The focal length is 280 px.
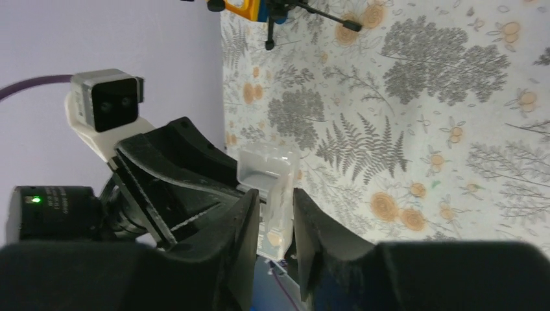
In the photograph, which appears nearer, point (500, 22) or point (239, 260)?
point (239, 260)

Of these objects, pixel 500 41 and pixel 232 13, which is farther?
pixel 232 13

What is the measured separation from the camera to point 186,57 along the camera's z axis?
701 mm

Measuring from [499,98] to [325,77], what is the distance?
21.8 cm

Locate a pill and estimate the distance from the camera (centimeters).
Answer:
[274, 239], 20.1 centimeters

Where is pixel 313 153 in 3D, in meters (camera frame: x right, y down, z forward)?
(0.059, -0.008, 0.465)

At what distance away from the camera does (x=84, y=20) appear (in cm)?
56.6

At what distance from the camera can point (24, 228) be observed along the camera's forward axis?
0.691 feet

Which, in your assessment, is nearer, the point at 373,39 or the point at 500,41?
the point at 500,41

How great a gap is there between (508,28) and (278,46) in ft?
1.08

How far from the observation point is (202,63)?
0.73 m

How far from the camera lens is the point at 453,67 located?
10.72 inches

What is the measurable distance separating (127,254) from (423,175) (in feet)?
1.11

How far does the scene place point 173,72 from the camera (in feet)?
2.28

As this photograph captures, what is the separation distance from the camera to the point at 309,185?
1.607ft

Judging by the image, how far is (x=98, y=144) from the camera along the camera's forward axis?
0.707ft

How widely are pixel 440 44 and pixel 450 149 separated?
108 millimetres

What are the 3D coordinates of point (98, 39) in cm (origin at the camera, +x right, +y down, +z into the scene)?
(-38.0, -25.3, 58.7)
